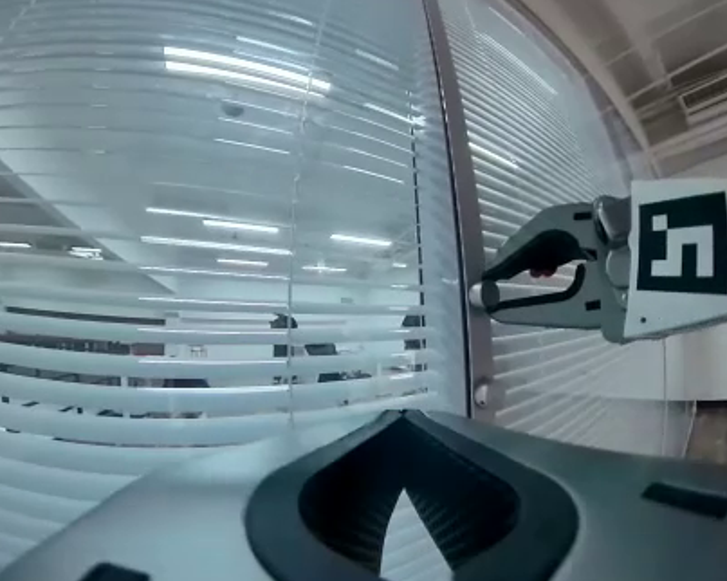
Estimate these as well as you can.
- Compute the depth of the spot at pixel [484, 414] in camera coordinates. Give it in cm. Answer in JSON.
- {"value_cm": 23}
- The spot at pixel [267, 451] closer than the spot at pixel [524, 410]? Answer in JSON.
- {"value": true}
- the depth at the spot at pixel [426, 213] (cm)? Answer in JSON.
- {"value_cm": 25}
